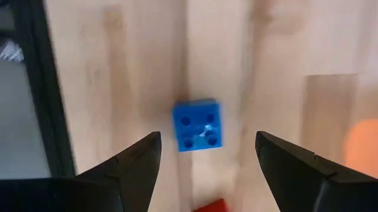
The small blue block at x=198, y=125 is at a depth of 12.8 cm.
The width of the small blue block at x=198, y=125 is 3.2 cm.
